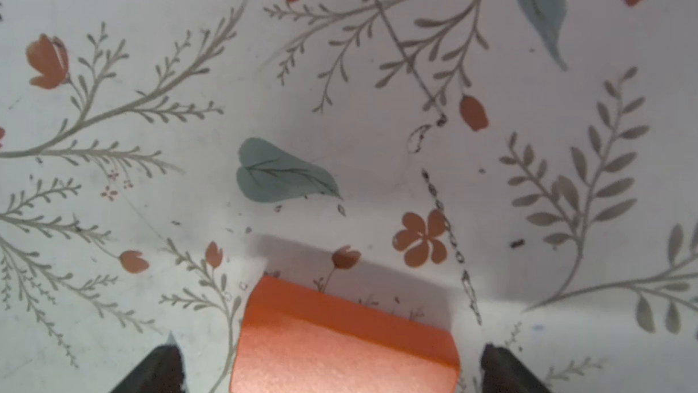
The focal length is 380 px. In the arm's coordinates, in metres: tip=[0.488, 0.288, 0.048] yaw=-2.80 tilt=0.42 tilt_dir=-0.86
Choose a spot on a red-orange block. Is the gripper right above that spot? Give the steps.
Red-orange block: at (342, 382)
Going straight down, the gripper lands at: (334, 345)
Error right in the image ≈ 0.002 m
Error up in the image ≈ -0.009 m
Image right, in the arm's axes = (cos(yaw), sin(yaw)) = (cos(-2.80), sin(-2.80)) = (-0.942, -0.335)
Image up, in the arm's axes = (-sin(yaw), cos(yaw)) = (0.335, -0.942)
Move = error right × image right + error up × image up = 0.002 × (-0.942, -0.335) + (-0.009) × (0.335, -0.942) = (-0.005, 0.008) m
Goal = tip + move = (0.488, 0.288) + (-0.005, 0.008) = (0.483, 0.296) m
Length of the move = √((-0.005)² + 0.008²) = 0.009 m
Lined up (within 0.02 m)? 0.009 < 0.02, so yes
